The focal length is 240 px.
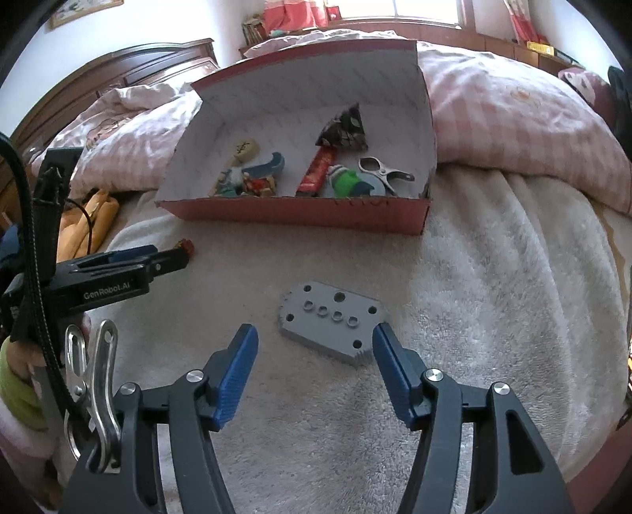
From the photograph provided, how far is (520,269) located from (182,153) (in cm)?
37.1

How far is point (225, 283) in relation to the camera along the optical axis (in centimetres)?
19.0

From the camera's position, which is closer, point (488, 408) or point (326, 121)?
point (488, 408)

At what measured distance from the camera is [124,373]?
14.9cm

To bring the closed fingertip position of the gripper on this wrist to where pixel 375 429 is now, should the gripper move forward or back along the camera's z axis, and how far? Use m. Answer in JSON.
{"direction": "back", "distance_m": 0.024}

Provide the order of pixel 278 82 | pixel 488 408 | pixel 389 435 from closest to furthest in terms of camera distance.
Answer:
1. pixel 488 408
2. pixel 389 435
3. pixel 278 82

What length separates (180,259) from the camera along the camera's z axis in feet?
0.630

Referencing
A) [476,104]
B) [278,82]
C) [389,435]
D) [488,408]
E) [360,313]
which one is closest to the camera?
[488,408]

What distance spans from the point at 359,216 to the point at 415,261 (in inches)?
2.07

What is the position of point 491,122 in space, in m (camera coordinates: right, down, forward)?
(0.187, -0.153, 0.175)

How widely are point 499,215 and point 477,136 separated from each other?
0.307ft

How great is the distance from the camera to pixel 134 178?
336 millimetres

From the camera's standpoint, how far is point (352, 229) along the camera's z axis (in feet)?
0.644

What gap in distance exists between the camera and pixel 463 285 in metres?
0.146

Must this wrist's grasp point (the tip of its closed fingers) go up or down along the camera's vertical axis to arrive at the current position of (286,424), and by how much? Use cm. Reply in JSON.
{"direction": "down", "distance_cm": 5.2}

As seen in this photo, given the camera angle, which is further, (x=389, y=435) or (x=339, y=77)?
(x=339, y=77)

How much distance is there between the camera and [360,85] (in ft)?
0.690

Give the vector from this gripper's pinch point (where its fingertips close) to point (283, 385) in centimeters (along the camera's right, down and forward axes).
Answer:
(-2.1, 3.4, 0.1)

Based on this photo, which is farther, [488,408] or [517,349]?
[517,349]

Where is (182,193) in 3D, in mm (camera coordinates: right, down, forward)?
(-170, -92, 265)

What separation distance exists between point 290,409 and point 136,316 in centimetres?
17.8

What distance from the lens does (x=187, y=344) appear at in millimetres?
159

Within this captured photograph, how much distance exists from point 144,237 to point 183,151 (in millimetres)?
129

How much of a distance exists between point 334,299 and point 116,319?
233 millimetres

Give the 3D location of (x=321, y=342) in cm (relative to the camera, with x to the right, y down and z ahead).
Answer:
(0.3, 4.4, 13.6)

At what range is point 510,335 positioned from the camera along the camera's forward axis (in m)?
0.113

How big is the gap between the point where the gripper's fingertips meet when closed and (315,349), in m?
0.019
